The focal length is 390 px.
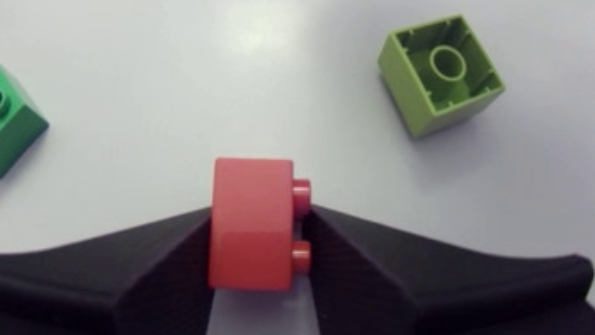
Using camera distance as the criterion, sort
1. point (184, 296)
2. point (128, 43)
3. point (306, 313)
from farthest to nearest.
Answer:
point (128, 43), point (306, 313), point (184, 296)

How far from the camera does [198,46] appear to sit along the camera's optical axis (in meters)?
0.14

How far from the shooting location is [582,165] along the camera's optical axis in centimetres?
13.2

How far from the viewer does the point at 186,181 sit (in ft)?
0.40

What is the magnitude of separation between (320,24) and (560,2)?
0.14 m

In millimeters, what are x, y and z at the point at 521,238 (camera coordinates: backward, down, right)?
(-123, 29, 82)

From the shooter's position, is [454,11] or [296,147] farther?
[454,11]

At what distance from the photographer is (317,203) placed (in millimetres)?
123

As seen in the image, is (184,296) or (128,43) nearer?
(184,296)

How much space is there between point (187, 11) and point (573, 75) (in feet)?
0.58

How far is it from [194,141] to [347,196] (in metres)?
0.05

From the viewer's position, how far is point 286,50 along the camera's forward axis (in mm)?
137

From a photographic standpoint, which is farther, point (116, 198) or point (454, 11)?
point (454, 11)

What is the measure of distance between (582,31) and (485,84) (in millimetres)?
100

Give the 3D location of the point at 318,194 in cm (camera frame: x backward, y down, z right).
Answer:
(-12.3, 0.9, 0.7)

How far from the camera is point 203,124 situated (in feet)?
0.42

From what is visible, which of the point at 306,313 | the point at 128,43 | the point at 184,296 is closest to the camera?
the point at 184,296

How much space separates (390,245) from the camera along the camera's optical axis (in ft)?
0.21

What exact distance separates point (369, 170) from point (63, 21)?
0.459 ft

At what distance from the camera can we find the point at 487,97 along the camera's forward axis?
0.370 ft

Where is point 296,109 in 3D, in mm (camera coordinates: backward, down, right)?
(-131, -20, 0)

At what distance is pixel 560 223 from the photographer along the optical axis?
125mm

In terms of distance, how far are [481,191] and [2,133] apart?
0.17 metres
